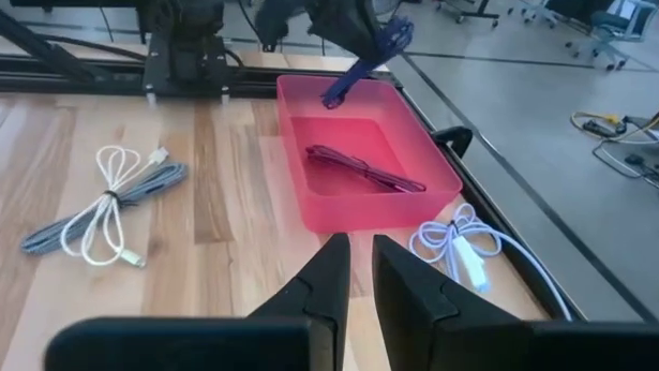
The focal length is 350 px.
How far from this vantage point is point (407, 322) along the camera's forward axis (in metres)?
0.072

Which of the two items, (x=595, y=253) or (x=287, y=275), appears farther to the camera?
(x=595, y=253)

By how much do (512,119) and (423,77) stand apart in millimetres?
846

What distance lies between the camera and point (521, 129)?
2838mm

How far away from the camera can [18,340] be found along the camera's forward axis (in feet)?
0.850

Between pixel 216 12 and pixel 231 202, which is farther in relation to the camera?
pixel 216 12

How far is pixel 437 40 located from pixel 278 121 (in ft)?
13.258

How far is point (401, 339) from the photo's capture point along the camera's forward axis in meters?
0.077

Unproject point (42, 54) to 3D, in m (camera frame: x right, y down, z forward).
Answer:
(-0.367, -0.168, 0.443)

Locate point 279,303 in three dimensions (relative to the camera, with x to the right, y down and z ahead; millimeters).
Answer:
(-9, 22, 64)

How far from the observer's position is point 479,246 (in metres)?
0.421

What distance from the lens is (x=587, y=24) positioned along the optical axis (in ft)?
16.213

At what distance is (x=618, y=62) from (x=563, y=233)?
13.471ft

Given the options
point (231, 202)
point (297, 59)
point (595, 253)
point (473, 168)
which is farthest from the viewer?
point (473, 168)

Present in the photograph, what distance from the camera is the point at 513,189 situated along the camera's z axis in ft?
7.251

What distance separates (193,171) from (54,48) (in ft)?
0.824

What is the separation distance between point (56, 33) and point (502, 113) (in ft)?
10.193

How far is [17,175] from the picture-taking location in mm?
367

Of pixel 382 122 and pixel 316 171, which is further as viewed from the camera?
pixel 382 122

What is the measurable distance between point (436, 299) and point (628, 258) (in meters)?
2.533

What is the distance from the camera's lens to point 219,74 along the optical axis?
54.4 cm

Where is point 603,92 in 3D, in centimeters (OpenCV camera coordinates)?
(298.7, -100.9, 378.9)

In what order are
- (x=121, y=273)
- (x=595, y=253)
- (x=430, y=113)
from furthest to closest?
1. (x=430, y=113)
2. (x=595, y=253)
3. (x=121, y=273)
